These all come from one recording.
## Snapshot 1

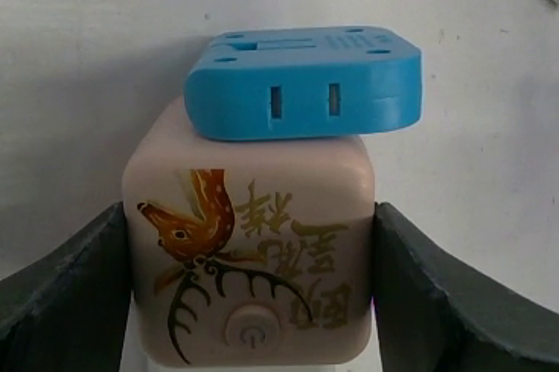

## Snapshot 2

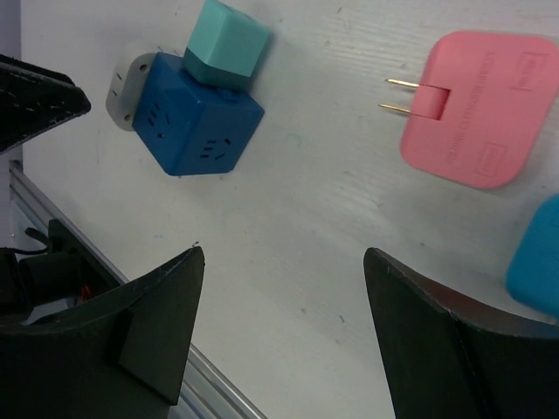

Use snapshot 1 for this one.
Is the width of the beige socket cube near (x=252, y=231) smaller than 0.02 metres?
No
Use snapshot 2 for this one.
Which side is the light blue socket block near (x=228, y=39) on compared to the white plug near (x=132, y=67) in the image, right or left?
Right
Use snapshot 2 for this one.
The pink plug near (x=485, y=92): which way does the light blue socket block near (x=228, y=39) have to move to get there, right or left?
Right
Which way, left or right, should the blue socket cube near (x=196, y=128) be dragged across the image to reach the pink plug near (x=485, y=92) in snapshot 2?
Right
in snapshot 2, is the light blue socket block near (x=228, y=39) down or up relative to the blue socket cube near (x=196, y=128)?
Up
